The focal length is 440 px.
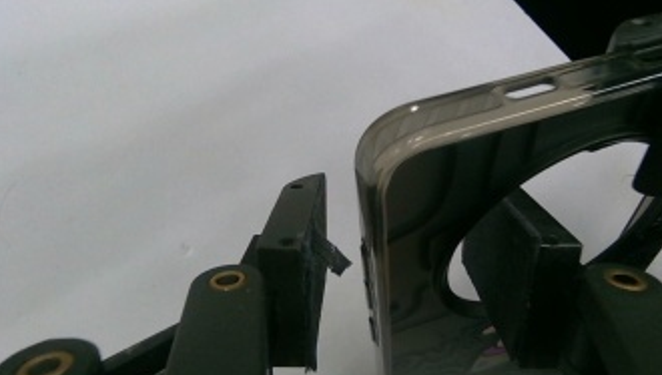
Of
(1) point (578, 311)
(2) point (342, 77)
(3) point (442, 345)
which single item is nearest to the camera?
(1) point (578, 311)

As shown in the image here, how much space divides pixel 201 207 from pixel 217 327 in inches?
6.52

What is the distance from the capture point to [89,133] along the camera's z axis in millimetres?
216

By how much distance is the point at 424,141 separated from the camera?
6.6 cm

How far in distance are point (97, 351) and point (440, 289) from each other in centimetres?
6.7

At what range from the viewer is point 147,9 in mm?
261

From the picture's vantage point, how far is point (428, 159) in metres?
0.068

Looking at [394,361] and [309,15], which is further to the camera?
[309,15]

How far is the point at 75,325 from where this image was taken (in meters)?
0.179

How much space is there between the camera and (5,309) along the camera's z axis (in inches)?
6.82

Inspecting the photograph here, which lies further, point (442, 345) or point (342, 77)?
point (342, 77)

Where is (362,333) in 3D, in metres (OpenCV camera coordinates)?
(0.016, 0.076, 0.222)

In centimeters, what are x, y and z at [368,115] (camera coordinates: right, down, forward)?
(2.5, -4.8, 29.0)

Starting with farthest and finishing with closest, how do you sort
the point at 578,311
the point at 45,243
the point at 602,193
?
the point at 602,193 → the point at 45,243 → the point at 578,311

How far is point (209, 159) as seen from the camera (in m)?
0.234

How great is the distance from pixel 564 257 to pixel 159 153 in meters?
0.200

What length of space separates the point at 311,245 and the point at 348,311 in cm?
14.5

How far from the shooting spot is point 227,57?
0.879 feet

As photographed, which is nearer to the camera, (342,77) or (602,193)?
(342,77)

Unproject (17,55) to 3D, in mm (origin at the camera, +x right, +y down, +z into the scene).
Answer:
(-152, -64, 220)

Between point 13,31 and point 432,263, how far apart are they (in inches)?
9.55

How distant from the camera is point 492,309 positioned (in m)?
0.089

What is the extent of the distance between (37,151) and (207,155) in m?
0.075
